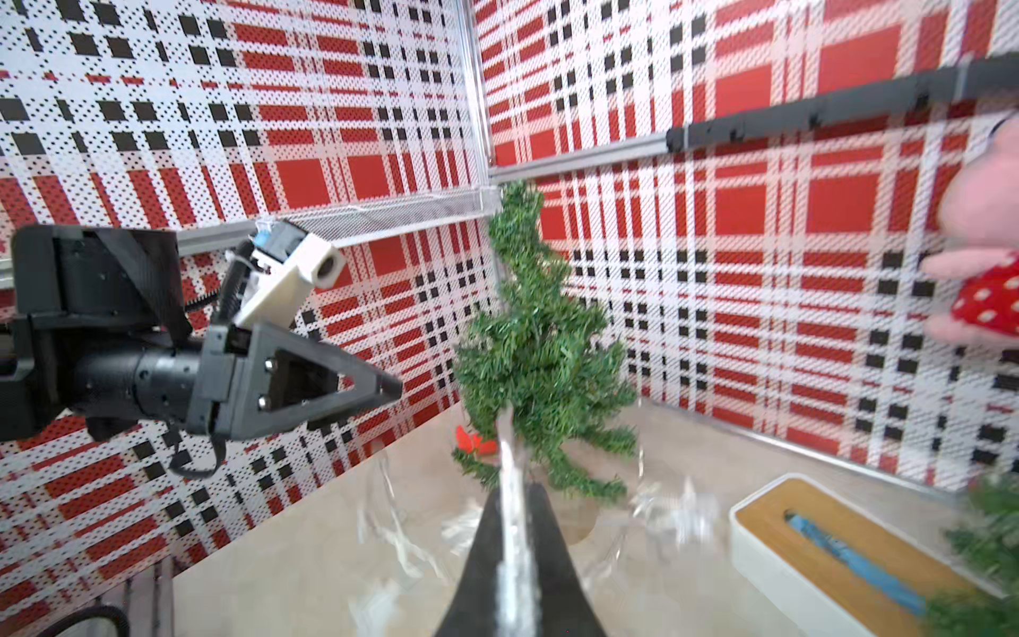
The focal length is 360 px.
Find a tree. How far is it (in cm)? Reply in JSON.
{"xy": [532, 361], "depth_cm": 41.0}
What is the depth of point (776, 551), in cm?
35.7
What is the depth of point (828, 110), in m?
0.409
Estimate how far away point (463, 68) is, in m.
0.797
